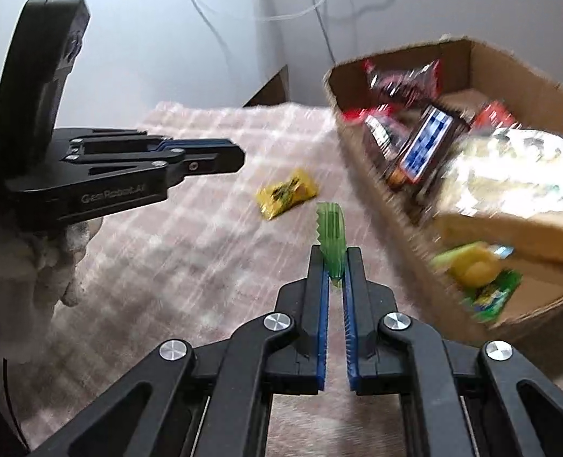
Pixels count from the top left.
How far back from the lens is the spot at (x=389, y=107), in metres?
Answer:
0.258 m
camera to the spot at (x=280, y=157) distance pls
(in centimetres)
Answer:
30.9 cm
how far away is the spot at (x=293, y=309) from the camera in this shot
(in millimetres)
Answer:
94 mm
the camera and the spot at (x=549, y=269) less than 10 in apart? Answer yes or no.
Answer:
yes
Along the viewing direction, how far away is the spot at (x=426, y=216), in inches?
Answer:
7.7 in
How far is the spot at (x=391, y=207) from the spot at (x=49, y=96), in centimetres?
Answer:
17.1 cm
